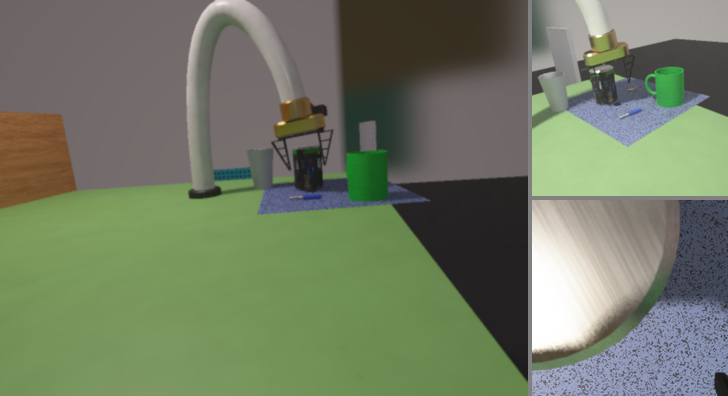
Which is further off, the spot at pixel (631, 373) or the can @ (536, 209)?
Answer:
It would be the spot at pixel (631, 373).
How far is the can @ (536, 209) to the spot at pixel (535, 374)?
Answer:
Roughly 15.1 cm.
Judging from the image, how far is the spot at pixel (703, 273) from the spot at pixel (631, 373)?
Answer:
8.0 cm
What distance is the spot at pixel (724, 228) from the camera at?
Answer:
I'd say 17.4 cm.
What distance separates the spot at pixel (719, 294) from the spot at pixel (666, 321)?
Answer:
The distance is about 3.8 cm.
